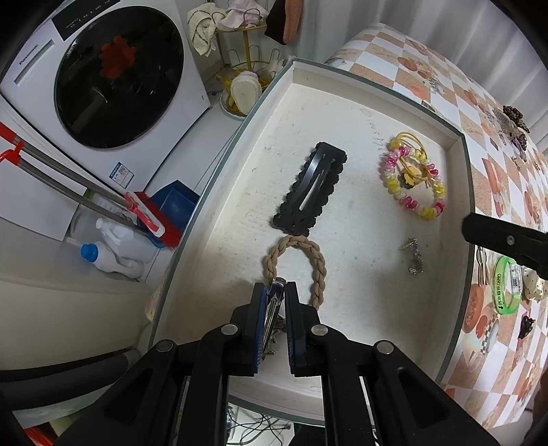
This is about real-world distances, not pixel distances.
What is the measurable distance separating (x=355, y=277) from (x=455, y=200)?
0.465 feet

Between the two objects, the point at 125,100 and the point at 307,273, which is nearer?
the point at 307,273

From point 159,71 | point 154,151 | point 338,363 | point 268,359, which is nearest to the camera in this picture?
point 338,363

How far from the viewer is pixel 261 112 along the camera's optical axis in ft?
0.529

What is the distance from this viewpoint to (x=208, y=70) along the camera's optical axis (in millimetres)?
923

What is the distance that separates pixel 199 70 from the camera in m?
0.855

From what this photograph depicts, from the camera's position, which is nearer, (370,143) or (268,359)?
(268,359)

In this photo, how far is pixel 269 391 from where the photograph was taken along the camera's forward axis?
124mm

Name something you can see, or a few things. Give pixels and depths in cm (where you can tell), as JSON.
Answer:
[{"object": "white tray", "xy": [456, 144]}, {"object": "pink-and-yellow bead bracelet", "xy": [413, 180]}, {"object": "little silver trinket", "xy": [274, 304], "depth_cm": 13.7}, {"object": "small silver chain", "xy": [414, 256]}, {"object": "braided tan ring", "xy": [295, 256]}, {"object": "black hair clip", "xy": [310, 190], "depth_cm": 15.9}]

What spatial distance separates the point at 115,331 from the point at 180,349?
736mm

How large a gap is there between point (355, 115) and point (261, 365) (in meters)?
0.246

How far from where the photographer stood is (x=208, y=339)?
7.3 cm

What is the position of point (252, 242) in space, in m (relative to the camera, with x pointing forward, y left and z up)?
(0.157, 0.018, -0.006)

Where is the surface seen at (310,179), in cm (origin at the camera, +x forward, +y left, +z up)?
(16.0, -2.6, 4.2)

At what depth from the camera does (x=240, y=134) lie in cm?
14.6

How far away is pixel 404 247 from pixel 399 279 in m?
0.026

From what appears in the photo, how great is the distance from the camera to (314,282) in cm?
14.7

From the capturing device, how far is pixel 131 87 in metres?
0.432
